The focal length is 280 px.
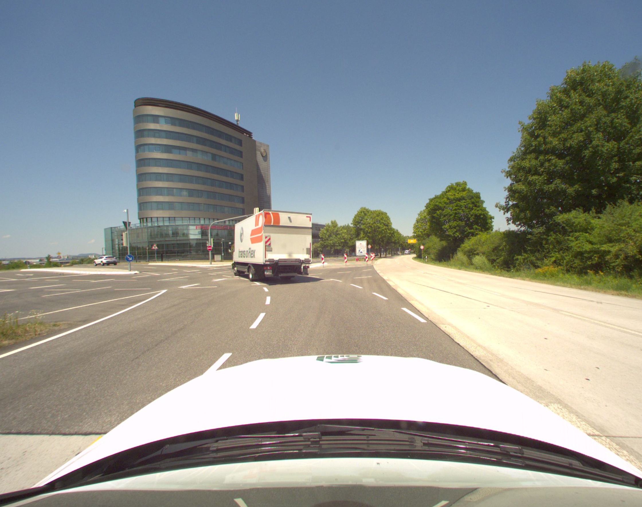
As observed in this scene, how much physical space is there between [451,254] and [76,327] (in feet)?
130

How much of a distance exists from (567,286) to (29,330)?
17.5m

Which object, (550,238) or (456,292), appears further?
(550,238)

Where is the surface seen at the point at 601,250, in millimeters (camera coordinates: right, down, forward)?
(14260, -148, 13367)

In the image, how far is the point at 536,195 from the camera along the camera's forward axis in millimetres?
17793

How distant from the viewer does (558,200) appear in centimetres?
1714

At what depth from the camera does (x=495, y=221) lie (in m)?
37.9

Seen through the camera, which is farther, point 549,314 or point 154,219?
point 154,219

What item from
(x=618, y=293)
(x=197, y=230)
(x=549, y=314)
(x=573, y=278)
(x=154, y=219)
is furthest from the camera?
(x=154, y=219)

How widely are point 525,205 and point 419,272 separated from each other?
330 inches

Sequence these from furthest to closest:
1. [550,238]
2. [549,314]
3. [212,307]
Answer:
1. [550,238]
2. [212,307]
3. [549,314]

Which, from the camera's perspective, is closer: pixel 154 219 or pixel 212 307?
pixel 212 307

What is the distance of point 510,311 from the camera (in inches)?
266

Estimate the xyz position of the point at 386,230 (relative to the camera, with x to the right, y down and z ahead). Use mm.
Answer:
(16761, -5859, 69269)

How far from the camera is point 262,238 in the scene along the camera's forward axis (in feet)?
43.9

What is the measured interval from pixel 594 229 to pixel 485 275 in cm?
610

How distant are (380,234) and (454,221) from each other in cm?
3293

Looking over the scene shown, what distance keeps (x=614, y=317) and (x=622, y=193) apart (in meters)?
15.0

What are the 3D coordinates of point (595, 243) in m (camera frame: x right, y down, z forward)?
(14.84, -0.54, 14.18)

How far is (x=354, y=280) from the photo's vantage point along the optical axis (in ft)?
49.3

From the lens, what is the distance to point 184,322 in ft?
20.9

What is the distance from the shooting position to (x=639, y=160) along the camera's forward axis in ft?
49.2

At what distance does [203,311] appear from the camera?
7.65 metres
